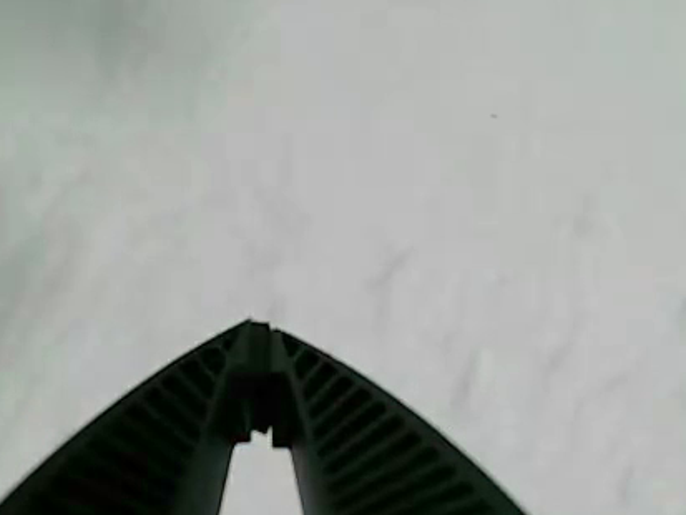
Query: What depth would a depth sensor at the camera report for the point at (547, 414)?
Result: 20.1 centimetres.
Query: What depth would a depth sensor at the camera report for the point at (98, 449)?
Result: 9.7 centimetres.
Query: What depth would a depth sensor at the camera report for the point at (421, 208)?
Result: 18.1 centimetres.
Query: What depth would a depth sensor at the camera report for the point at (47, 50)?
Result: 16.0 centimetres.
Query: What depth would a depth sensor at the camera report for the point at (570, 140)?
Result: 18.1 centimetres.
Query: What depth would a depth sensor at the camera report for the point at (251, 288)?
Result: 18.1 centimetres.
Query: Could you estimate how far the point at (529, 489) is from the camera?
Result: About 20.7 centimetres from the camera.
